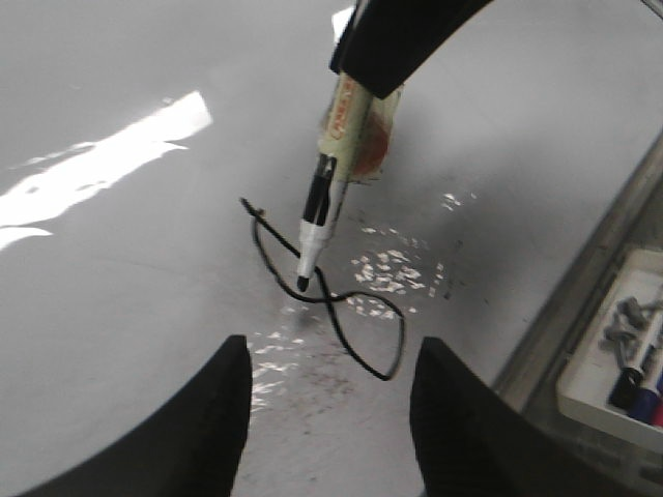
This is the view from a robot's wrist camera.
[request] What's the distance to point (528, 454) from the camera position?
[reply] Somewhere near 7.1 cm.
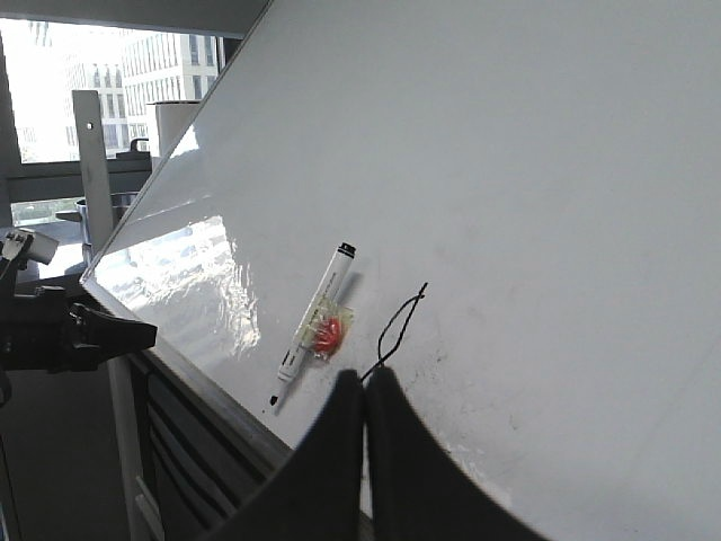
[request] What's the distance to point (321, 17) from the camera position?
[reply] Somewhere near 75.0 cm.
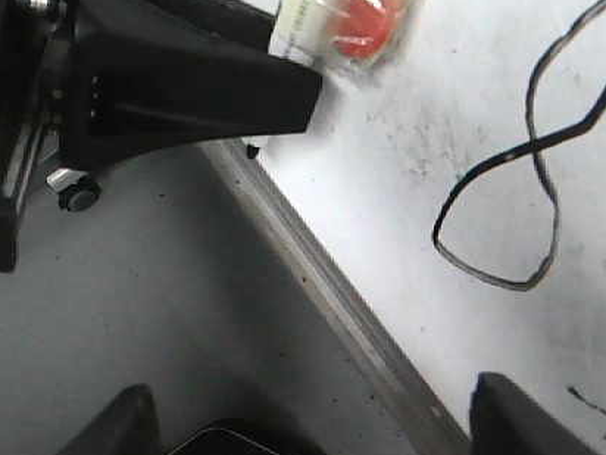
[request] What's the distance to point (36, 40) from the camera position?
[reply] Somewhere near 18.2 cm.
